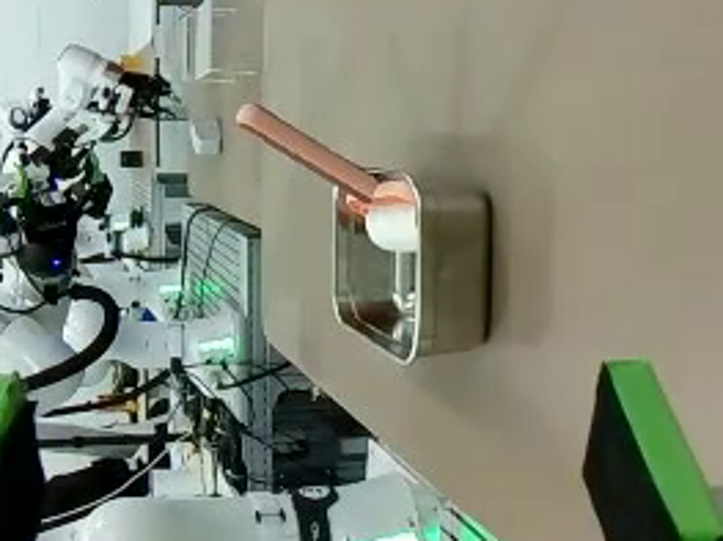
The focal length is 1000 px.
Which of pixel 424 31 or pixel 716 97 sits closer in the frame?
pixel 716 97

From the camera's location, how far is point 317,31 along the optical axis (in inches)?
39.90

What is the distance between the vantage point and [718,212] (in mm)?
431

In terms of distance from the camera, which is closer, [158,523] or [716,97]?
[716,97]

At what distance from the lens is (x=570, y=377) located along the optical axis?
22.06 inches

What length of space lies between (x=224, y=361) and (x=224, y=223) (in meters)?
0.430

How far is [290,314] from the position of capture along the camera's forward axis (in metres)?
1.154

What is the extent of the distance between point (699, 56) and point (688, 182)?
0.194 feet

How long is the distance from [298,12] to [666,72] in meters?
0.694

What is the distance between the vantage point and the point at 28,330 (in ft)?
4.046

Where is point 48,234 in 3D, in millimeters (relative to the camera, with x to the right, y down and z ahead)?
(-387, -38, 1197)

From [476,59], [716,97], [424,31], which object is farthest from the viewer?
[424,31]

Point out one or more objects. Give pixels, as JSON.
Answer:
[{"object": "pan", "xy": [416, 275]}]

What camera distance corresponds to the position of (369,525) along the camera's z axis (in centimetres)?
113.1

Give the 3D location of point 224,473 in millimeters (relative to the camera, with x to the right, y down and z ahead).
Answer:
(-320, 486, 2329)

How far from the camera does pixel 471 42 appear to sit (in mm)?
670

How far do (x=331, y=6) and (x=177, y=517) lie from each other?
564 millimetres

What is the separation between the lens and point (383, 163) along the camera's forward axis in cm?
84.6
